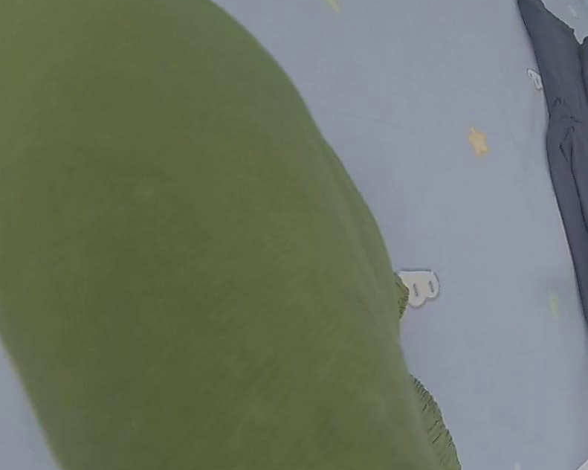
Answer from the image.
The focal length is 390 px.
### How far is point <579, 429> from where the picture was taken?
Roughly 401 millimeters

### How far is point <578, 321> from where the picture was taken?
Roughly 442 millimeters

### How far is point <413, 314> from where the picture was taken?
Roughly 315 millimeters

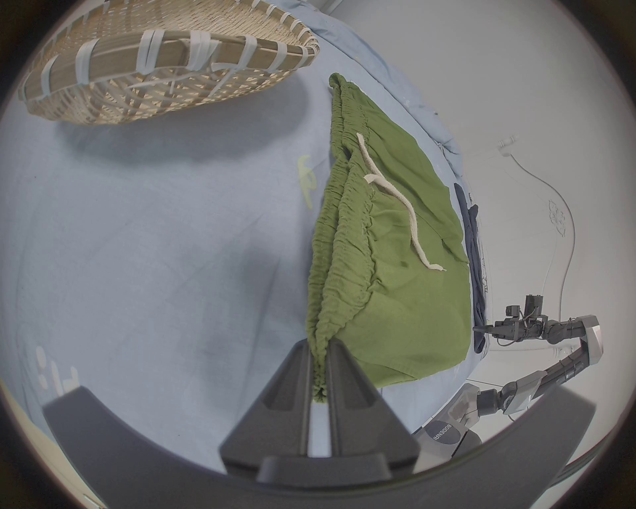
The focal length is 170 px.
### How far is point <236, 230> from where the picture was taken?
Roughly 103 millimeters

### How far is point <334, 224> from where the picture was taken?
Roughly 121 millimeters

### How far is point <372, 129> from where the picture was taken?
Roughly 168 millimeters

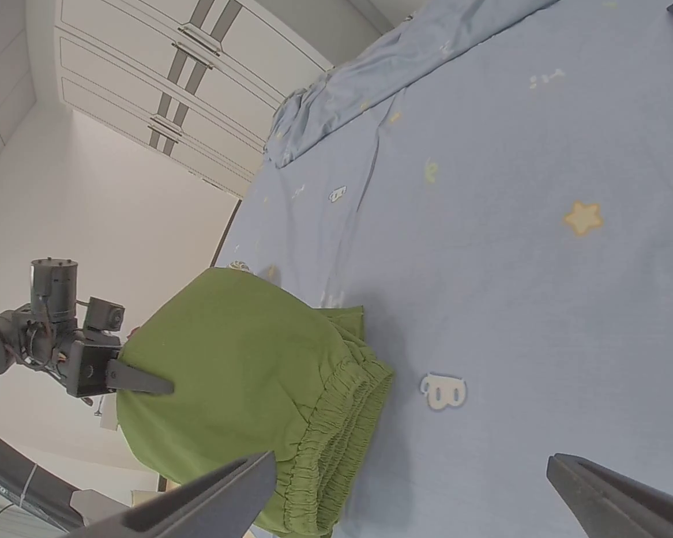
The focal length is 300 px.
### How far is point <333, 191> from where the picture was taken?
Roughly 613 millimeters

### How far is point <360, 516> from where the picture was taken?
Roughly 239 millimeters

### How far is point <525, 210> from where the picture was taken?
Roughly 249 millimeters

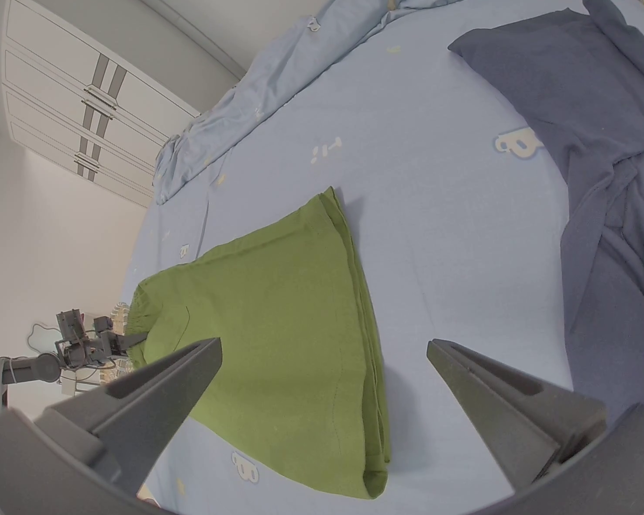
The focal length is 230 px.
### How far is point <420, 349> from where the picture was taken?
Roughly 152 millimeters

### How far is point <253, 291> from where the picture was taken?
Roughly 263 millimeters

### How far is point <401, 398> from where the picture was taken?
Roughly 147 millimeters

